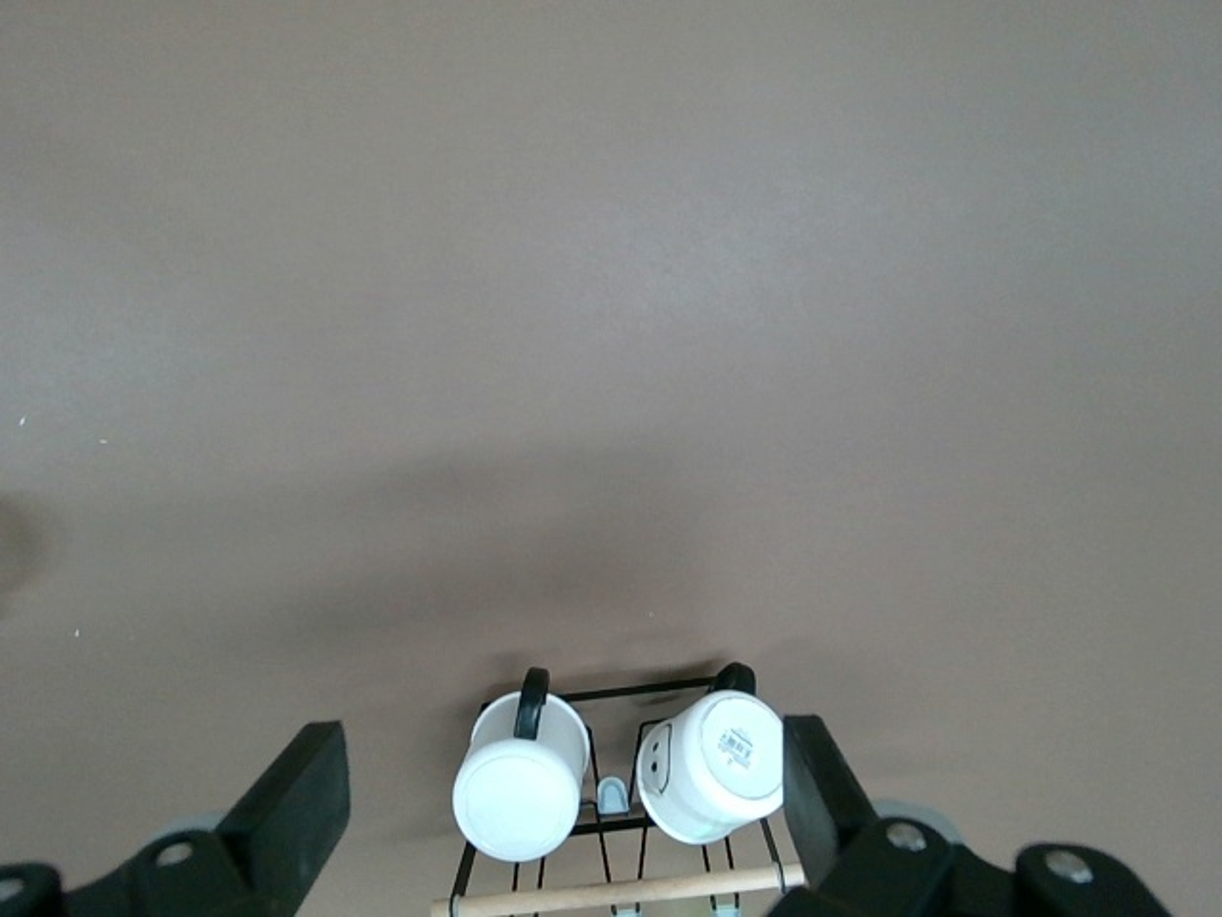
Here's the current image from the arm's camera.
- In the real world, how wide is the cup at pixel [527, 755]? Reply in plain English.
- I'd put it at 80 mm.
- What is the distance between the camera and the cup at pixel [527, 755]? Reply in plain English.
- Depth: 498 mm.
